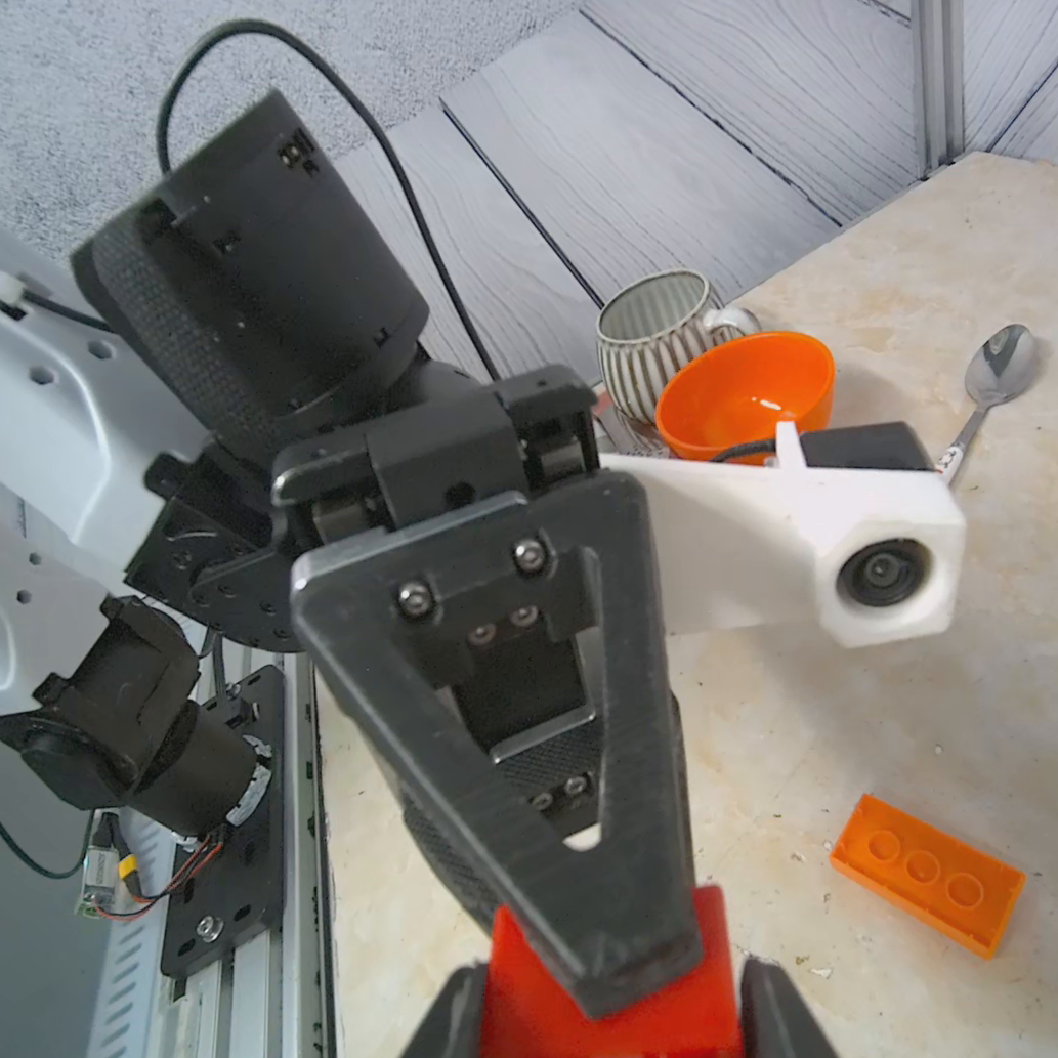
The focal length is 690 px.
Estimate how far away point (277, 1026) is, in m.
0.334
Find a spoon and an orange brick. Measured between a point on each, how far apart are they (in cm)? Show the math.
Spoon: pixel (1001, 368), depth ≈ 41.2 cm
Orange brick: pixel (913, 863), depth ≈ 26.6 cm
Gap across the image ≈ 25.0 cm
Depth gap = 41.2 − 26.6 = 14.6 cm
Total distance = √(gap across the image² + depth gap²) = √(25.0² + 14.6²) = 29.0 cm
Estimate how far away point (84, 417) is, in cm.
19.2
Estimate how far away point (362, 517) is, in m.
0.132
